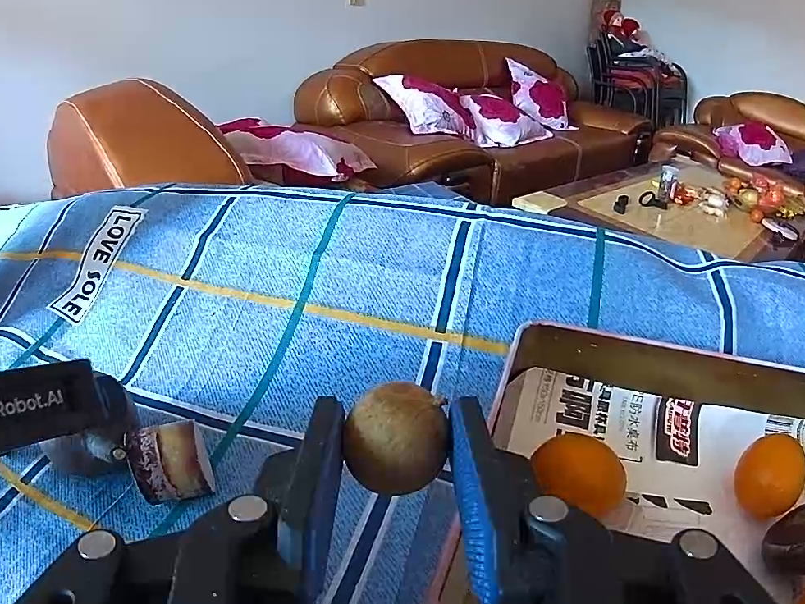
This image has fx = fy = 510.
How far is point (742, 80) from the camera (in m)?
3.00
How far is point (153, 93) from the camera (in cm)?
106.4
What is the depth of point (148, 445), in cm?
17.2
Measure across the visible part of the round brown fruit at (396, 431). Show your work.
True size ≈ 2.7 cm
Edges: (396, 382), (396, 494)
Size in the image = 494 − 382 = 112 px
